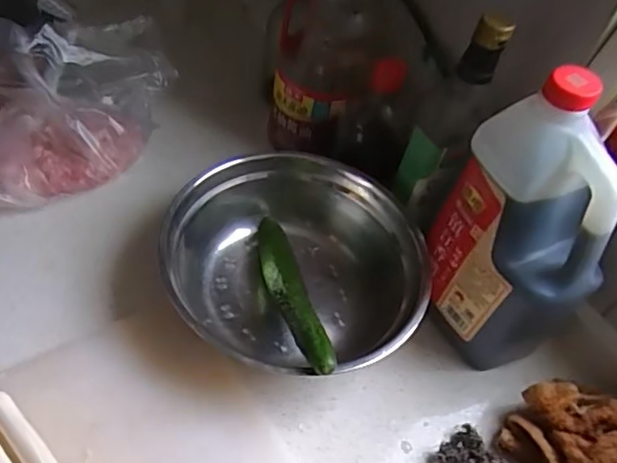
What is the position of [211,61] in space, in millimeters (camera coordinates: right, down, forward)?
(-227, -396, 1286)

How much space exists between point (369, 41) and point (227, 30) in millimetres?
615

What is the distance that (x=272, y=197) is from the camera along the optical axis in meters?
0.69

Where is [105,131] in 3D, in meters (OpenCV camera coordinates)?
(-0.256, -0.127, 0.677)

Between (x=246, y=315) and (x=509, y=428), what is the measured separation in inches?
10.36

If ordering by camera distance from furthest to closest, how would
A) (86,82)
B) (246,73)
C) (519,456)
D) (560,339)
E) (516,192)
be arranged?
(246,73)
(86,82)
(560,339)
(519,456)
(516,192)

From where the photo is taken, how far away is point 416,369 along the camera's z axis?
59.7 cm

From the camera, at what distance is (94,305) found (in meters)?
0.57

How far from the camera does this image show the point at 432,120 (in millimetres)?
608

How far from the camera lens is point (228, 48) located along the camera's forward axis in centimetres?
123.5

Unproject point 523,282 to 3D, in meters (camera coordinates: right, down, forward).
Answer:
(0.176, 0.042, 0.519)

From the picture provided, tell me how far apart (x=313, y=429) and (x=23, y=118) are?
0.51 m

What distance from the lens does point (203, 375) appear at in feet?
1.77

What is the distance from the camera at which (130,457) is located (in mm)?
475

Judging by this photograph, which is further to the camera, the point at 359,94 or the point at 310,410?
the point at 359,94

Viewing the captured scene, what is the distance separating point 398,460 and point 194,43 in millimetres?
1033

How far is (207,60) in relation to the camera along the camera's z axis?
1289 mm

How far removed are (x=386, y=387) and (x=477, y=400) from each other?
8.6 cm

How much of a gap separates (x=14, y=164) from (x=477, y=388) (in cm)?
55.9

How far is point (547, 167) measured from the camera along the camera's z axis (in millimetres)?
477

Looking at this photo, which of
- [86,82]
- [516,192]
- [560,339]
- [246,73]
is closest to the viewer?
[516,192]

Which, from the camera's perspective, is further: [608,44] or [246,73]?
[246,73]

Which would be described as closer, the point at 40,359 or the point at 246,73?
the point at 40,359
